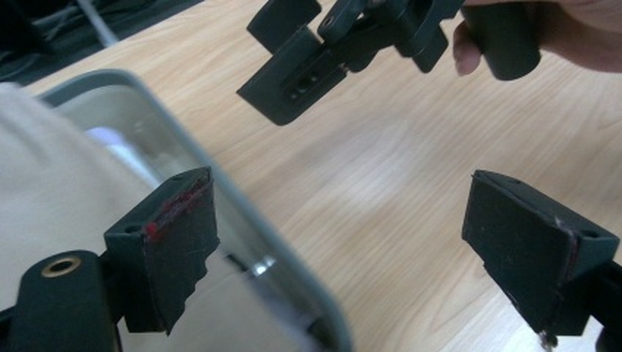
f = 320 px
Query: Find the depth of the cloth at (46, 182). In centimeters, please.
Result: 14.6
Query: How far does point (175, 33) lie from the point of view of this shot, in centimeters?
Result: 41.3
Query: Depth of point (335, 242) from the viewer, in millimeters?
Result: 236
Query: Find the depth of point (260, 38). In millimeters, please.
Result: 193
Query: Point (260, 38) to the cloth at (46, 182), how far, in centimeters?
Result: 13.5
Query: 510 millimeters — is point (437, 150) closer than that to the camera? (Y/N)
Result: Y.
